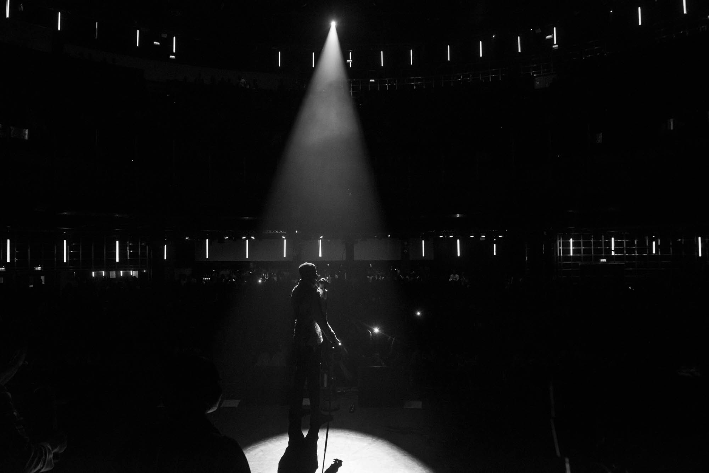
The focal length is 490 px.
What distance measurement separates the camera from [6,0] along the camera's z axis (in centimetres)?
1833

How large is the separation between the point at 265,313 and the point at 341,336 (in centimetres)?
389

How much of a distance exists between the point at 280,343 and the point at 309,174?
12091 millimetres

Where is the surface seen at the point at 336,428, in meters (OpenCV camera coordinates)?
(-0.21, 2.16, 5.53)

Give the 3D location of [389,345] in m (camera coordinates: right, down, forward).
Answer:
(0.56, 1.77, 7.95)

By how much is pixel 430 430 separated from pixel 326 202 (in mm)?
13996

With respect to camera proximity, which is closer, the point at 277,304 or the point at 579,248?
the point at 277,304

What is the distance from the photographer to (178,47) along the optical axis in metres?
23.5

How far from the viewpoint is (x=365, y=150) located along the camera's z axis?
20688 mm

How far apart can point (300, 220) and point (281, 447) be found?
13.2 m

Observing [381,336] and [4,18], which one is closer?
[381,336]

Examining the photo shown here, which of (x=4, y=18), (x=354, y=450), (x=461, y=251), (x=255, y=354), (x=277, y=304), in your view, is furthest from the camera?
(x=461, y=251)

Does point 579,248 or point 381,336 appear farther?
point 579,248

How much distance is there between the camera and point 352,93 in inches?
864

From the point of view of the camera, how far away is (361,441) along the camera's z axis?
5.07 m

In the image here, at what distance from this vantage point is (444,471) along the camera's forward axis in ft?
14.3

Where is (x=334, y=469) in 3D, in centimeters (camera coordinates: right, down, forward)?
(-17, 202, 426)

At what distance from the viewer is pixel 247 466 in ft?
5.38

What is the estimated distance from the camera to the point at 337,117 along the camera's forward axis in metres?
21.3

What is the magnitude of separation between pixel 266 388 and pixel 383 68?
70.1ft

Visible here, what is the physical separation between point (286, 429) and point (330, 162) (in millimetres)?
15945

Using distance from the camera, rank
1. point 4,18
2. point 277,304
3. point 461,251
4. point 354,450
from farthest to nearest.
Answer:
point 461,251 > point 4,18 > point 277,304 > point 354,450

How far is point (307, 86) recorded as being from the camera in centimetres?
2323
